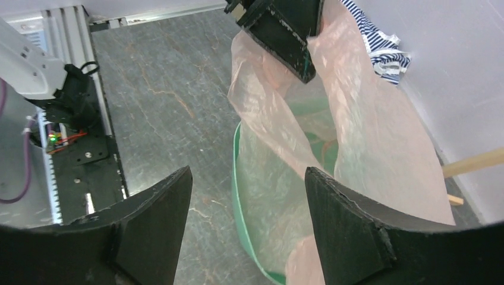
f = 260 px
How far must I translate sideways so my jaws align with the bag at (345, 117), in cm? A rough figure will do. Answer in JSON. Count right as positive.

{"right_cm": 7}

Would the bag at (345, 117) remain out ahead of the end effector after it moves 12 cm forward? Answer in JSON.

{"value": false}

